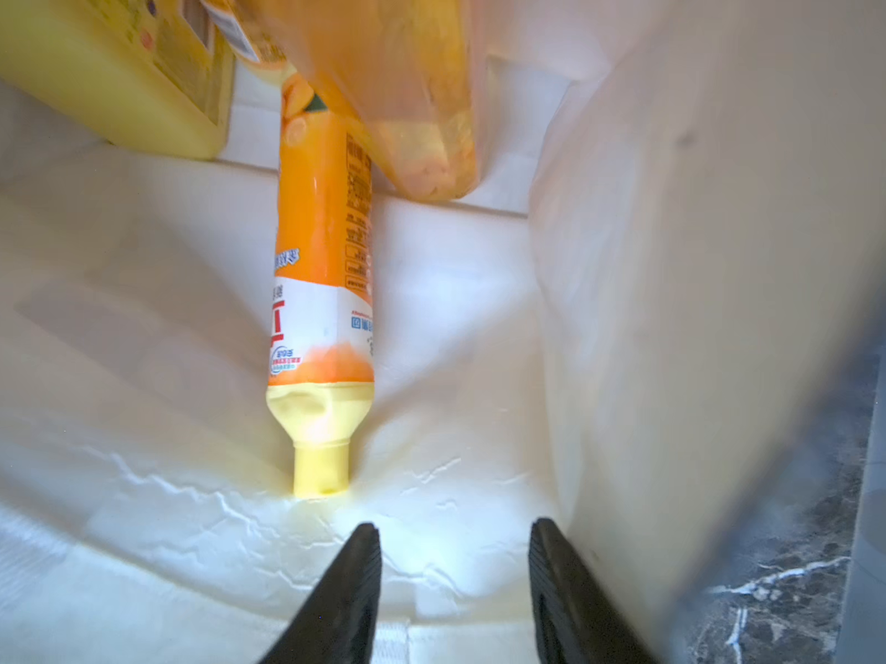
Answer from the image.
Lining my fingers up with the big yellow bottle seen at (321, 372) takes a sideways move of seven centimetres to the left.
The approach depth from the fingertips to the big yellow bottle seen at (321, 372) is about ten centimetres.
